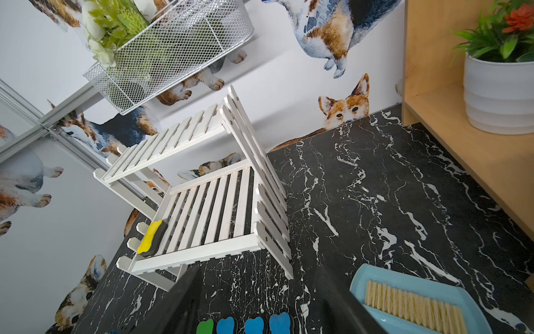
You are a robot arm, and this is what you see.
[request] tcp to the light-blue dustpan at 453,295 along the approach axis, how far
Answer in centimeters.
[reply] 9.6 centimeters
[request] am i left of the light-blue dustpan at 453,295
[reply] yes
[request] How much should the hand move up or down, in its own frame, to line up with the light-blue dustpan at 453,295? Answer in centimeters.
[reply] down by 16.8 centimeters
